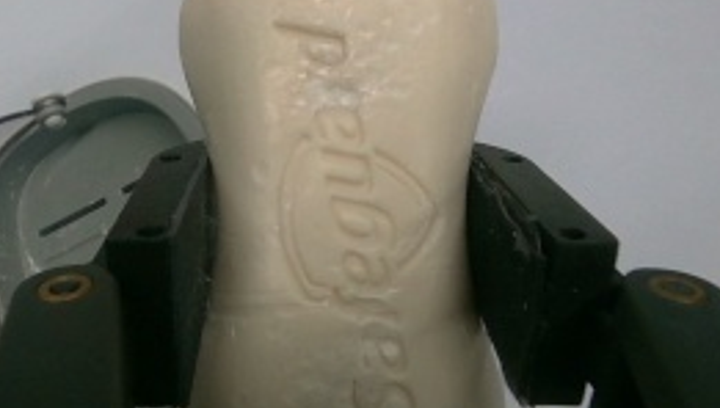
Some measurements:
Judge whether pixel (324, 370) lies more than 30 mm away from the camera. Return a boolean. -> True
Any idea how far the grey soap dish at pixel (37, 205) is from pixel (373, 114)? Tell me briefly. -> It's about 139 mm.
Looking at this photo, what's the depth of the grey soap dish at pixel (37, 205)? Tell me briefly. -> 176 mm or so.
